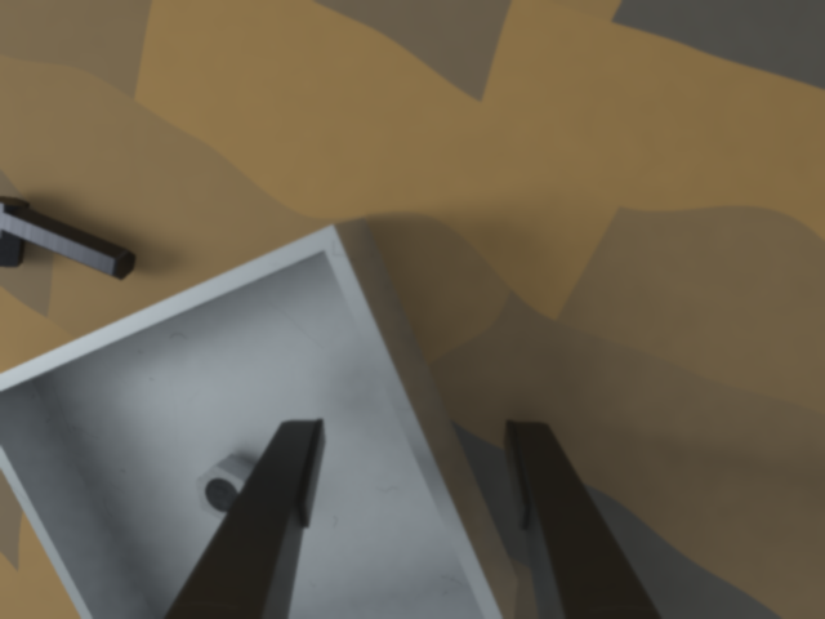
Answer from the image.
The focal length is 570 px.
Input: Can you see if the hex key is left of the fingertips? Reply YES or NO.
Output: YES.
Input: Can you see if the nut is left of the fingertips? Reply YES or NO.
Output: YES.
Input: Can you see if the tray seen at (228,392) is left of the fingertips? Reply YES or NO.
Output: YES.
